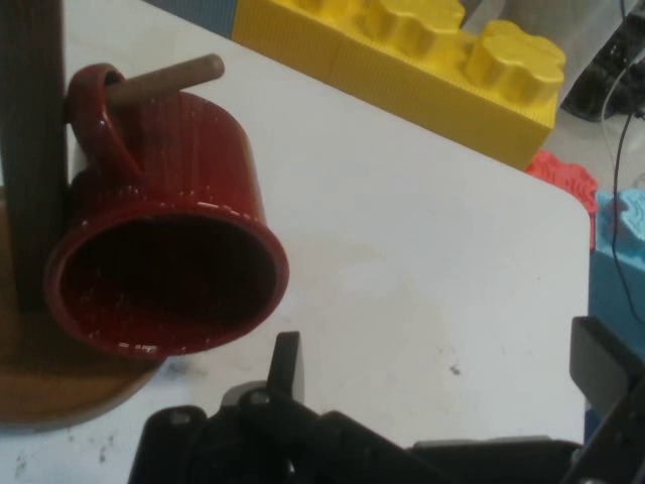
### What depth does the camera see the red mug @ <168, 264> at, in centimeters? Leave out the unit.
33.2

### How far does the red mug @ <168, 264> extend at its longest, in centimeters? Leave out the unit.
12.7

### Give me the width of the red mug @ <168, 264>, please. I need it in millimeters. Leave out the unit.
81

